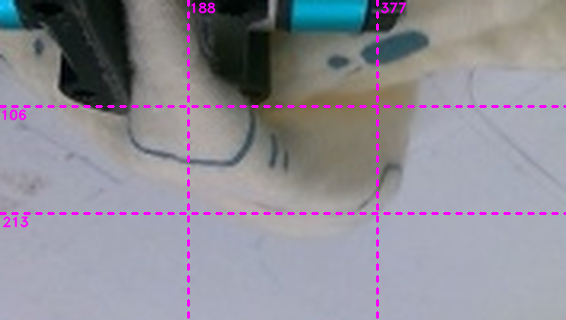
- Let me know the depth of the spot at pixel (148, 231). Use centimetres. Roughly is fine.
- 32 cm
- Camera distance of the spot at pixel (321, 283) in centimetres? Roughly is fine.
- 33 cm
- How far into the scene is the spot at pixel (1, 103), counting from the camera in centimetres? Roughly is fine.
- 27 cm
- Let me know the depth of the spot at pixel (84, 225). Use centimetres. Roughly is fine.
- 32 cm
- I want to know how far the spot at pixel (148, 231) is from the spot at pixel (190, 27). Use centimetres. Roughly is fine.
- 24 cm
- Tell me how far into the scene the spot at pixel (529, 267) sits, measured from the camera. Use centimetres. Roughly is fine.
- 30 cm
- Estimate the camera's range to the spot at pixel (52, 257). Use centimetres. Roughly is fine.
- 35 cm
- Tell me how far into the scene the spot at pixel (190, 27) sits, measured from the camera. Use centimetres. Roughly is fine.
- 9 cm
